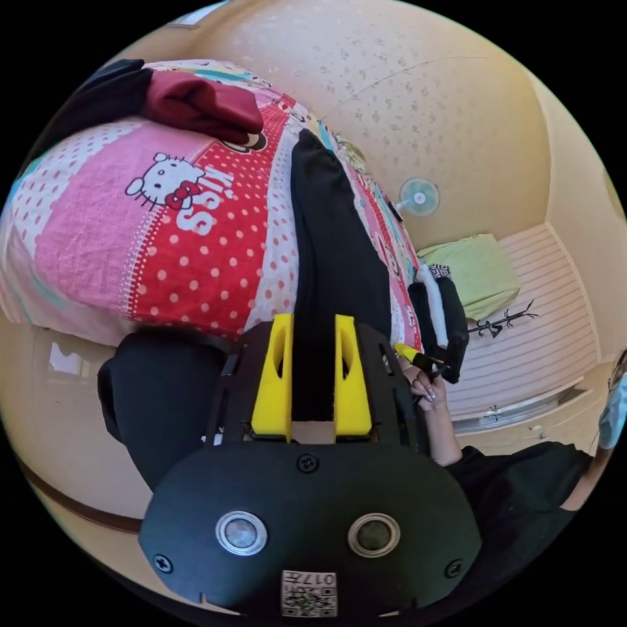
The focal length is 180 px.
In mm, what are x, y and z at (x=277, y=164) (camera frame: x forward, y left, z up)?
(292, 81, 314)

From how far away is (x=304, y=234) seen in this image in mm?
249

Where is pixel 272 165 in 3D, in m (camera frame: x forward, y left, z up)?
(0.277, 0.087, 0.298)

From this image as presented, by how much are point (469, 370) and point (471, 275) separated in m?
1.267

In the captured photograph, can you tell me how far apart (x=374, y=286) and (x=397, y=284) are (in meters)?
0.333

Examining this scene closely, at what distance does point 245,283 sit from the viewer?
0.579ft

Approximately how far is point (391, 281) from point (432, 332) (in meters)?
0.305

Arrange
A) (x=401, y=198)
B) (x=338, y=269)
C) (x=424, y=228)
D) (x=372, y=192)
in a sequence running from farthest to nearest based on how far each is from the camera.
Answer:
(x=424, y=228), (x=401, y=198), (x=372, y=192), (x=338, y=269)

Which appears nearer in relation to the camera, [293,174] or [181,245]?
[181,245]

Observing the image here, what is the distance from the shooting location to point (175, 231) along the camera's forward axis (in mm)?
126

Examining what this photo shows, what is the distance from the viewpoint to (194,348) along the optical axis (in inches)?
6.66

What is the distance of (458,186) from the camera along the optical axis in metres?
1.278

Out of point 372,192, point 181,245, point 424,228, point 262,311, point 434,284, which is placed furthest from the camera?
point 424,228

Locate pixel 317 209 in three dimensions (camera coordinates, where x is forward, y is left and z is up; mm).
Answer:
(298, 1, 199)

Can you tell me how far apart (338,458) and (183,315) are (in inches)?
6.74

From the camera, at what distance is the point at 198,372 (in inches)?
6.51

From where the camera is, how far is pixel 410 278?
92.8cm

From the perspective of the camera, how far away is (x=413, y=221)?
1.800m

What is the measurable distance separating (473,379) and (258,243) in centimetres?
295.0

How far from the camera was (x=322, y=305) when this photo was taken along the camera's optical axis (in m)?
0.250

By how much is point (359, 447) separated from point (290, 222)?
10.83 inches

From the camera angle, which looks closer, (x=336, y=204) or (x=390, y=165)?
(x=336, y=204)

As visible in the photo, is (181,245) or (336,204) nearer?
(181,245)
